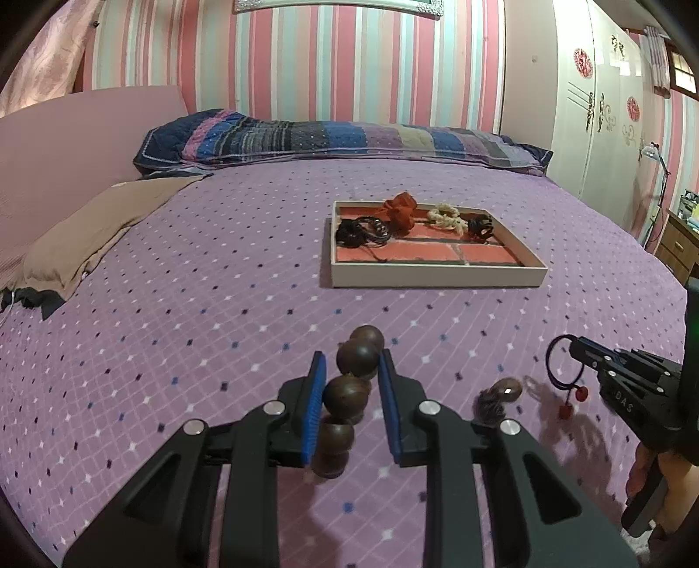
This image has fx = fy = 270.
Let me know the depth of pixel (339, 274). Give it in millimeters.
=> ~332 mm
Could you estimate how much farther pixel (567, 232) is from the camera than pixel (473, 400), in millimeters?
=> ~356 mm
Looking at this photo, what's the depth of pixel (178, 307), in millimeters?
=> ~293 mm
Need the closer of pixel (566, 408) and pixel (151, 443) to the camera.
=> Pixel (151, 443)
